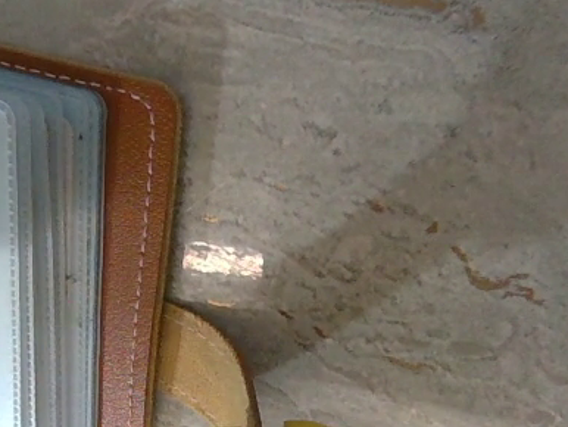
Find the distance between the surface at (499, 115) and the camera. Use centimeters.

8.3 cm

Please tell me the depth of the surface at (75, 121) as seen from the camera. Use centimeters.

9.2 cm

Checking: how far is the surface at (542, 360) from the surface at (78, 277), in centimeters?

8.1 cm

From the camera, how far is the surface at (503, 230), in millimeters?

89 mm

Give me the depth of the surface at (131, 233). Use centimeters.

10.0 cm

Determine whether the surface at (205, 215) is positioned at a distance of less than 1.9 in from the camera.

no

